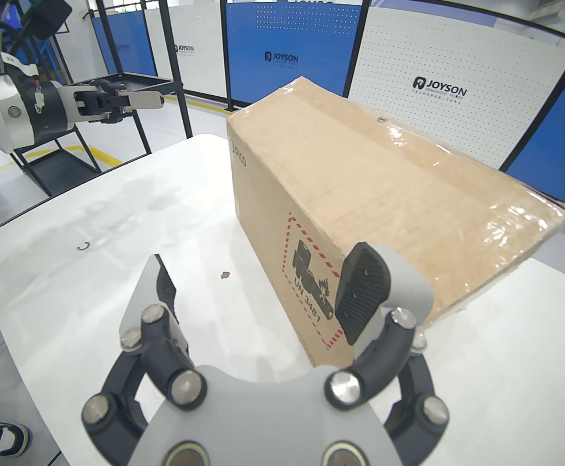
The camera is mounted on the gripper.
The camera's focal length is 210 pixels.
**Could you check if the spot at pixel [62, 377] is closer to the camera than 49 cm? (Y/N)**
Y

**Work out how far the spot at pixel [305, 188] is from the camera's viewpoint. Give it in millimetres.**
~165 mm

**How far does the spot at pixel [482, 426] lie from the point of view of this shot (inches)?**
~7.6 in

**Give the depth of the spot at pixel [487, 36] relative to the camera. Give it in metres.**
~1.272 m

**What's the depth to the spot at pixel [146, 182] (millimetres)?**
~463 mm

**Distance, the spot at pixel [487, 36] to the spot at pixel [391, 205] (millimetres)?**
~2302 mm

